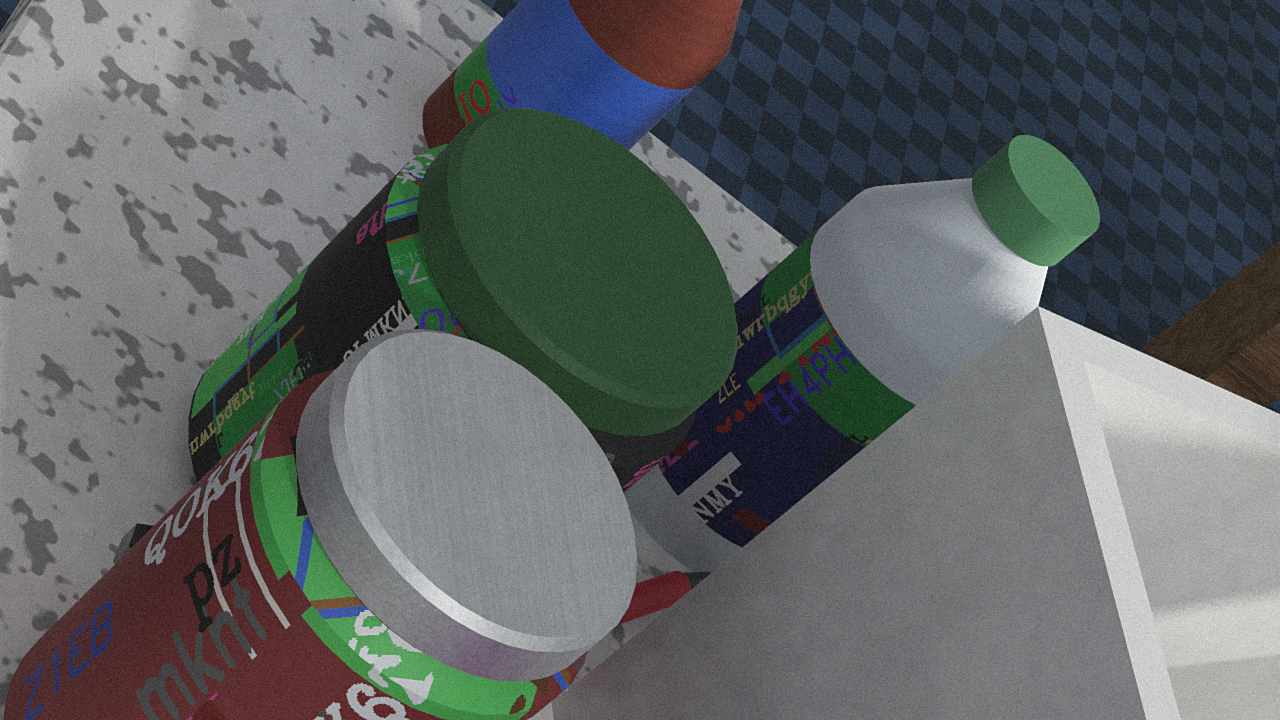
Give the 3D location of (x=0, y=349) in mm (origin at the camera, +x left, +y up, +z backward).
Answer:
(143, 2, -709)

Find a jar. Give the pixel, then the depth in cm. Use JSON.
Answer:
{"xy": [362, 559], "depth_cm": 57.0}

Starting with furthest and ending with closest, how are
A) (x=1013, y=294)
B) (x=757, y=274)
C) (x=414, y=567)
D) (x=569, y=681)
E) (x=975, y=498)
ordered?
(x=757, y=274) > (x=1013, y=294) > (x=975, y=498) > (x=569, y=681) > (x=414, y=567)

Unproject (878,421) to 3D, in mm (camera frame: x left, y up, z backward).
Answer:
(-59, -15, -782)

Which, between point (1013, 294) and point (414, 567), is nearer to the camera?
point (414, 567)

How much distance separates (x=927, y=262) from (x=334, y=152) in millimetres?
164

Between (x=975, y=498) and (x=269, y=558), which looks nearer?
(x=269, y=558)

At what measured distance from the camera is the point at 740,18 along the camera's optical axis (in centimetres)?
287.0

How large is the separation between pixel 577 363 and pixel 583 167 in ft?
0.198

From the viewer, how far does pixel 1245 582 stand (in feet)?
2.415

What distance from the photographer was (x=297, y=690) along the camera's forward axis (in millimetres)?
585

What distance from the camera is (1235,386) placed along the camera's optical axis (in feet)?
8.679

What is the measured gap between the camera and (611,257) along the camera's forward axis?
691mm

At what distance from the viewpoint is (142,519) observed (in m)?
0.707

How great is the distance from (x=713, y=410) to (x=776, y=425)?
0.019 m

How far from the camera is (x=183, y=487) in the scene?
2.366ft

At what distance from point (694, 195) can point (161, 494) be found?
25.6 centimetres

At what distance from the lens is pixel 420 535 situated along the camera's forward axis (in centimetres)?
57.4
